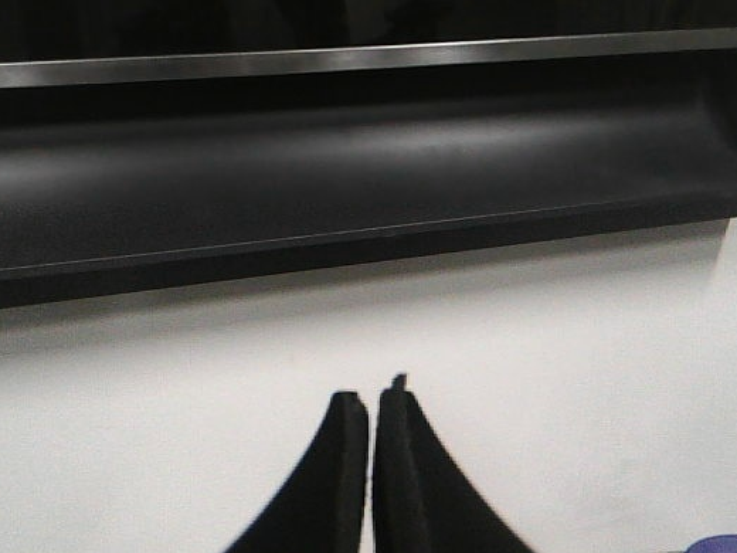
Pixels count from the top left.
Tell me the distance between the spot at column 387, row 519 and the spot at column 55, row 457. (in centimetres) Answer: Estimated: 44.1 centimetres.
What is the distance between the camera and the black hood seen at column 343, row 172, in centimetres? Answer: Estimated at 44.4 centimetres.
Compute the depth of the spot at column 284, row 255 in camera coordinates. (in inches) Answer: I'd say 16.4 inches.
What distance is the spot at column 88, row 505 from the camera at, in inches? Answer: Its depth is about 18.9 inches.
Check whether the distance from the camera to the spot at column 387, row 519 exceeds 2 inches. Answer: yes
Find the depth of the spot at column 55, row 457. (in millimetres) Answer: It's 468 millimetres away.
